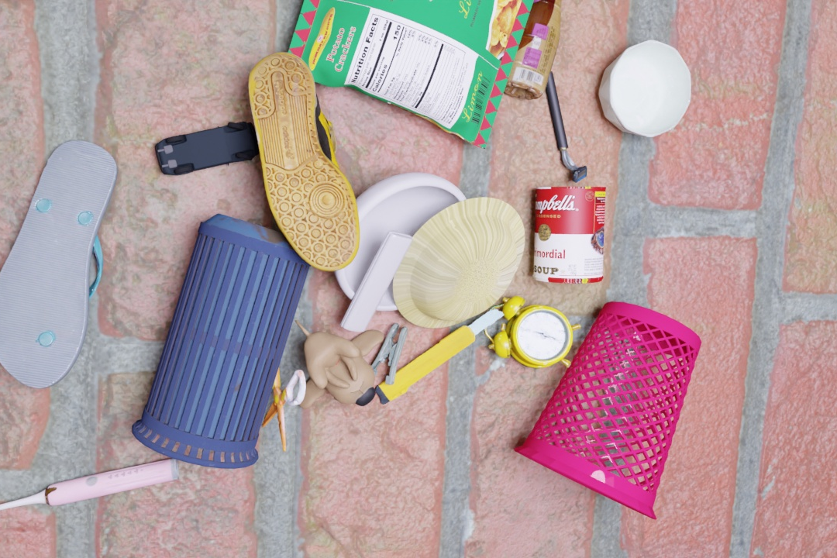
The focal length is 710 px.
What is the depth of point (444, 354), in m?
0.887
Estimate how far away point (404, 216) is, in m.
0.800
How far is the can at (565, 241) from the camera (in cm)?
89.5
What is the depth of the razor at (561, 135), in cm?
91.2
